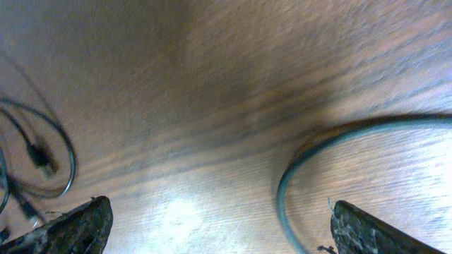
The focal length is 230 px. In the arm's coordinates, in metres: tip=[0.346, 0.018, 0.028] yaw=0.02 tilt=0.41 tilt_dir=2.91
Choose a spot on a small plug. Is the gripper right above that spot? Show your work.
Small plug: pixel (37, 152)
Spot straight below the gripper: (249, 169)
Offset right in the picture ~ -0.204 m
Offset up in the picture ~ -0.028 m (measured in the arm's xy plane; from this camera angle, the point appears above the landing spot)
Picture right, in the arm's axes = (cos(yaw), sin(yaw)) = (cos(0.02), sin(0.02)) = (1.000, 0.020)
Picture up, in the arm's axes = (-sin(yaw), cos(yaw)) = (-0.020, 1.000)
Move = offset right * picture right + offset up * picture up = -0.204 * (1.000, 0.020) + (-0.028) * (-0.020, 1.000) = (-0.203, -0.032) m
New position = tip + move = (0.346, 0.018) + (-0.203, -0.032) = (0.143, -0.014) m
Length of the move = sqrt((-0.203)**2 + (-0.032)**2) = 0.206 m
Lined up (within 0.02 m)? 0.206 >= 0.02, so no
